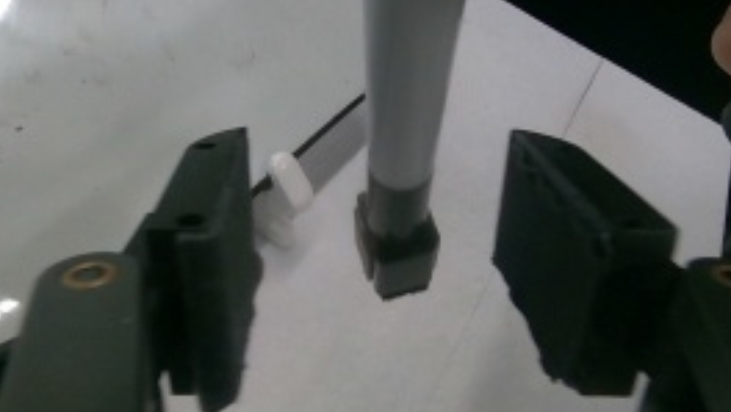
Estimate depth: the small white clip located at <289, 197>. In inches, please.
I'd say 8.3 inches.
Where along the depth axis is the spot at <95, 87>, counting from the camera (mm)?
165 millimetres, roughly.
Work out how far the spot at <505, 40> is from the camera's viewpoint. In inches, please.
Its depth is about 17.0 inches.
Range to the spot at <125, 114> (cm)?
Approximately 17.1 centimetres.
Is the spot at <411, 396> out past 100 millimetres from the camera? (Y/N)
Y
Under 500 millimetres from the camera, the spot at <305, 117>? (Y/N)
Y
